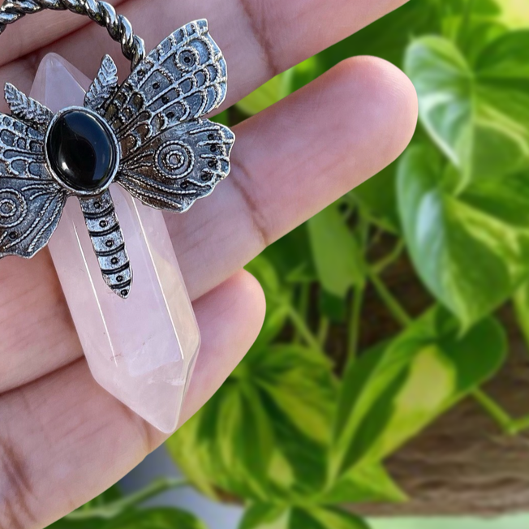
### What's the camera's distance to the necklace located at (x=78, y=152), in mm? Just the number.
222

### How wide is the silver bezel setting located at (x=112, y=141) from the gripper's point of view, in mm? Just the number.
11

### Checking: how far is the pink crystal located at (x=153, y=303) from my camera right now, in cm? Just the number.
22.6

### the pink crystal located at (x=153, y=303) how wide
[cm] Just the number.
1.7

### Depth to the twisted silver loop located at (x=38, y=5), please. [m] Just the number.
0.224

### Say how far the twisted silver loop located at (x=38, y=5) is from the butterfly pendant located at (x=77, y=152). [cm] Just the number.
2.3

